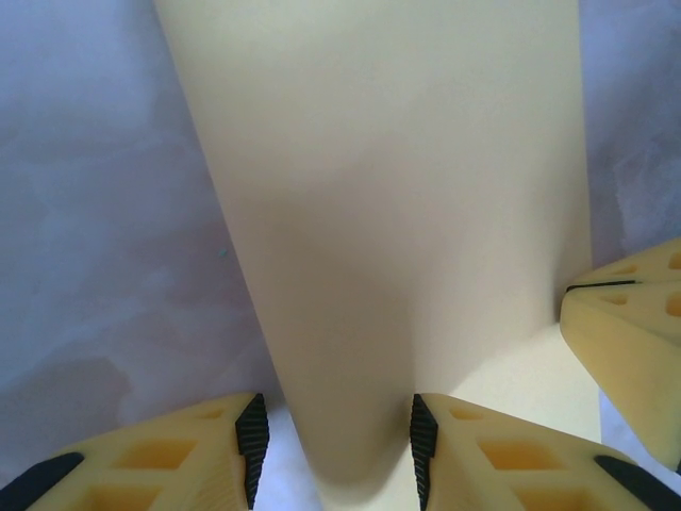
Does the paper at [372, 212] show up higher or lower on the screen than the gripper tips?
Higher.

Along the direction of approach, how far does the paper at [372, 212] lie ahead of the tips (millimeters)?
17 millimeters.

